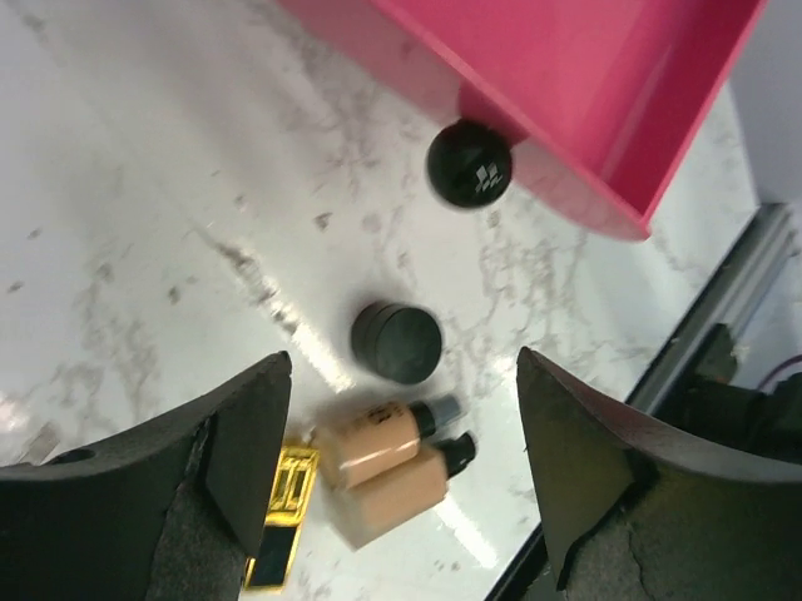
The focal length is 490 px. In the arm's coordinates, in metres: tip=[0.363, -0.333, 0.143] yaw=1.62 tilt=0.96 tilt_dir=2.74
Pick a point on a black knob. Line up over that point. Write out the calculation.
Black knob: pixel (469, 163)
Spot straight below the gripper: (273, 327)
Gap right in the image ≈ 0.027 m
Gap up in the image ≈ 0.063 m
Image right, in the arm's axes = (cos(yaw), sin(yaw)) = (cos(1.62), sin(1.62)) = (-0.049, 0.999)
Image up, in the arm's axes = (-sin(yaw), cos(yaw)) = (-0.999, -0.049)
Move = gap right × image right + gap up × image up = 0.027 × (-0.049, 0.999) + 0.063 × (-0.999, -0.049) = (-0.064, 0.024) m
New position = tip + move = (0.363, -0.333) + (-0.064, 0.024) = (0.299, -0.309) m
Distance to move = √((-0.064)² + 0.024²) = 0.068 m
Lined up before the move (within 0.02 m)? 0.068 ≥ 0.02, so no
